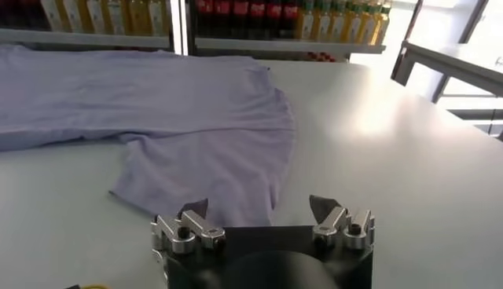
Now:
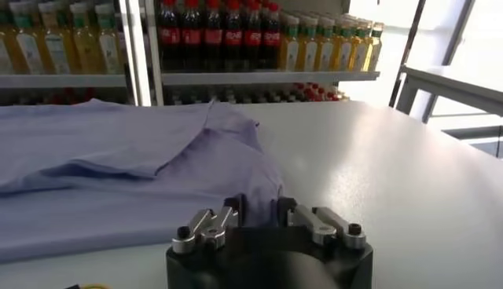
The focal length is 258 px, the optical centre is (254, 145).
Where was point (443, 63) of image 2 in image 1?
[460, 41]
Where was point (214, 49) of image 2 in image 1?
[240, 18]
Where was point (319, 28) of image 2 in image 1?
[333, 3]
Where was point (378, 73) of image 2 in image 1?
[384, 47]
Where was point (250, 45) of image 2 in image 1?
[271, 16]
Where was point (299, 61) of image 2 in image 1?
[313, 33]
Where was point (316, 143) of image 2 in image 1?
[309, 83]
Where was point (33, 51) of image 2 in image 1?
[98, 14]
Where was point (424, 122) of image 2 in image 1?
[434, 101]
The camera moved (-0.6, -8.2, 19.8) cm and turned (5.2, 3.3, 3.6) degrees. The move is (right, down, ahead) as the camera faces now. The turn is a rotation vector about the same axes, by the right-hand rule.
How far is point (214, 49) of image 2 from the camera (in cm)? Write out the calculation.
In image 1: (240, 18)
Lens distortion: small
Corrected for the turn = (240, 18) rotated by (-5.2, -3.3, -3.6) degrees = (219, 47)
Shift in x = 219 - 214 = 5 px, too small to triangulate
Estimated depth ≈ 90.3 cm
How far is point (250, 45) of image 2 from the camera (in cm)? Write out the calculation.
In image 1: (271, 16)
Lens distortion: small
Corrected for the turn = (271, 16) rotated by (-5.2, -3.3, -3.6) degrees = (249, 44)
Shift in x = 249 - 250 = -1 px, too small to triangulate
Estimated depth ≈ 92.3 cm
